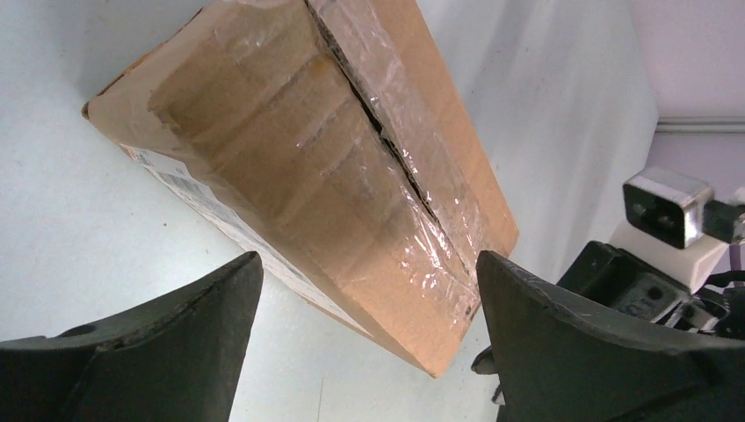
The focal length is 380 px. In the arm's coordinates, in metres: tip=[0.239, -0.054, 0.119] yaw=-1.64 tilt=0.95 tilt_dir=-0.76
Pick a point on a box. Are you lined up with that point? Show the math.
Box: at (288, 113)
Where the gripper would land if lowered vertically: (368, 256)
Gap right in the image ≈ -0.033 m
Gap up in the image ≈ 0.054 m
Image right, in the arm's axes = (cos(yaw), sin(yaw)) = (cos(-1.64), sin(-1.64)) = (-0.069, -0.998)
Image up, in the arm's axes = (-sin(yaw), cos(yaw)) = (0.998, -0.069)
Move = gap right × image right + gap up × image up = -0.033 × (-0.069, -0.998) + 0.054 × (0.998, -0.069) = (0.056, 0.029) m
Goal = tip + move = (0.239, -0.054) + (0.056, 0.029) = (0.295, -0.025) m
Distance to move = √(0.056² + 0.029²) = 0.063 m
Lined up (within 0.02 m)? 0.063 ≥ 0.02, so no
